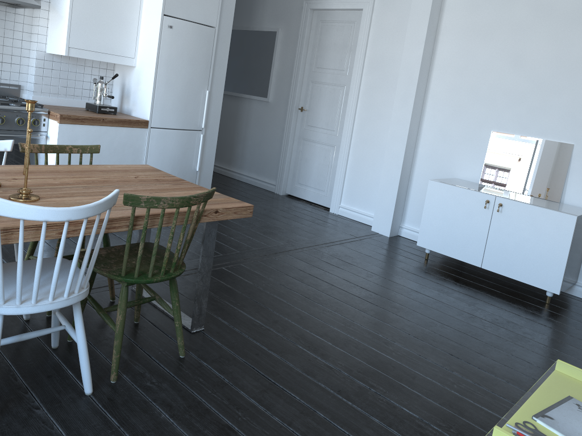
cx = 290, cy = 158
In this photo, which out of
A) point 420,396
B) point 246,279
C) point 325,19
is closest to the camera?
point 420,396

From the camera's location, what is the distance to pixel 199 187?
111 inches

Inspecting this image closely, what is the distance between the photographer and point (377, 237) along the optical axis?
5.09 m

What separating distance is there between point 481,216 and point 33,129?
3.67 m

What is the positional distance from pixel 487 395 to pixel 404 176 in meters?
2.86

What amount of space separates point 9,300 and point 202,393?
0.87 meters

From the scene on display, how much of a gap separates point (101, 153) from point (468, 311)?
122 inches

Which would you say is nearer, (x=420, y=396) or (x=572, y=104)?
(x=420, y=396)

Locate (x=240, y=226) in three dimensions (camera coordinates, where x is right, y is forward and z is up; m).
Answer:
(-0.47, 4.71, -0.64)

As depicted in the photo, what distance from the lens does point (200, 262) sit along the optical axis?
8.42 feet

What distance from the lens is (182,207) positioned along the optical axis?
6.95 feet

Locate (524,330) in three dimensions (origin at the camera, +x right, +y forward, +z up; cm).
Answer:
(154, 331, -114)

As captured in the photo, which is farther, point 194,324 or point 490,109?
point 490,109

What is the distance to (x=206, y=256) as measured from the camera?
2583 millimetres

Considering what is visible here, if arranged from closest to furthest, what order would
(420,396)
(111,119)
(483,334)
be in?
(420,396), (483,334), (111,119)

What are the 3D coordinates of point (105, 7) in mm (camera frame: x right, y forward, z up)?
(-1583, 4284, 1292)

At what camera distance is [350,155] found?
573 cm

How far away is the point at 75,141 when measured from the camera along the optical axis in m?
4.00

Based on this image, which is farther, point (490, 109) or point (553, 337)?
point (490, 109)

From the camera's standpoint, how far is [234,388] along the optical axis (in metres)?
2.20

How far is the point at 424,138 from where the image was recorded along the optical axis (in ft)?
16.8

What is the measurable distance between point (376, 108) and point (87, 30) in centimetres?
299

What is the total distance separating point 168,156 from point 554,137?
3417mm
